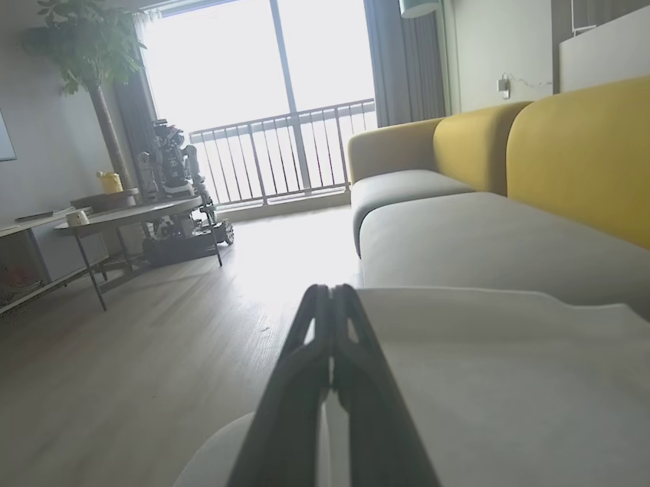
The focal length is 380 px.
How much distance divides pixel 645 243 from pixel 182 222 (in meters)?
2.775

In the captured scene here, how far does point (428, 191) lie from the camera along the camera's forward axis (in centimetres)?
163.5

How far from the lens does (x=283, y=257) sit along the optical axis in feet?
7.733

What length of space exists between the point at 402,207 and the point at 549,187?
48.5 cm

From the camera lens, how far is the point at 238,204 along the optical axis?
12.913ft

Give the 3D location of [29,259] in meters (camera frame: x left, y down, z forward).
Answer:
(1.637, 0.088, 2.043)

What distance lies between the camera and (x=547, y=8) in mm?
1527

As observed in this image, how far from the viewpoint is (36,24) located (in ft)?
8.366

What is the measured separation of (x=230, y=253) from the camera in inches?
104.71

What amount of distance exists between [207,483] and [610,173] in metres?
1.023

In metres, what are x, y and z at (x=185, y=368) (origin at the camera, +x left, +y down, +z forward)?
(0.490, 0.440, 1.321)

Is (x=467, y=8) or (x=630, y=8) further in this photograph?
(x=467, y=8)

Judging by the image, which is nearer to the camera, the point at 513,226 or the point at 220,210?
the point at 513,226

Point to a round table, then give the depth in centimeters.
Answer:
[136, 215], 198.5 centimeters

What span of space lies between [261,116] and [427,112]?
1.596 meters

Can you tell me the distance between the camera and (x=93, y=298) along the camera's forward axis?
2257 mm

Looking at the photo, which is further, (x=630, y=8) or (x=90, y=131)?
(x=90, y=131)

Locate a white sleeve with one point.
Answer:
(527, 398)

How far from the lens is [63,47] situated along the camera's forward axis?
8.463 feet
